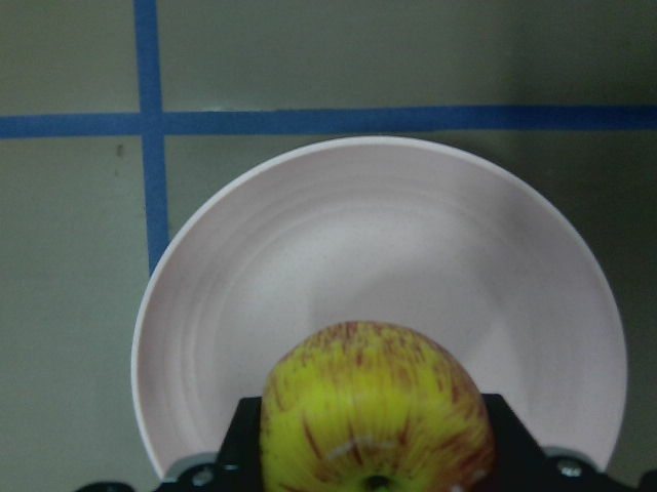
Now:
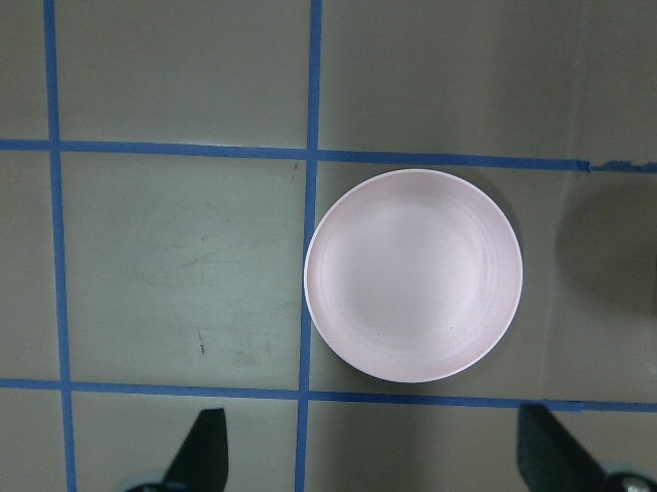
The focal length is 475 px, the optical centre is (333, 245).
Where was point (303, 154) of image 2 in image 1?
[136, 125]
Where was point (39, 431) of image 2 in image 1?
out of view
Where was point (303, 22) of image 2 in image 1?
out of view
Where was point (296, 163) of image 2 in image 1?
[119, 143]
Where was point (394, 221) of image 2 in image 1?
[332, 257]
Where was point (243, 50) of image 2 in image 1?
out of view
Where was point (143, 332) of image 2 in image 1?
out of view
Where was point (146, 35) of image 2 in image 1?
out of view
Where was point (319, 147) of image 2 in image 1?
[164, 105]
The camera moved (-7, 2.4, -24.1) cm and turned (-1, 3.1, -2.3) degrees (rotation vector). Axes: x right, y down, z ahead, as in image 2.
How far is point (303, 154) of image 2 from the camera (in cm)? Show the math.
Same point in image 1: (136, 125)
Lens distortion: small
Corrected for the turn = (136, 125) rotated by (1, -3.1, 2.3) degrees = (109, 105)
Parallax in x = 109 - 303 = -194 px
Pixels from centre = 109 - 333 = -224 px
Depth = (focal length × move right - pixels from centre × move ahead) / parallax = (475 × (-7) - (-224) × (-24.1)) / (-194) = (-3325 - 5398.4) / (-194) = -8723.4 / (-194) = 45.0 cm
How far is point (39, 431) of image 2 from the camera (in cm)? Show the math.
Same point in image 1: out of view, so can't triangulate
Depth by eye ≈ 49.2 cm
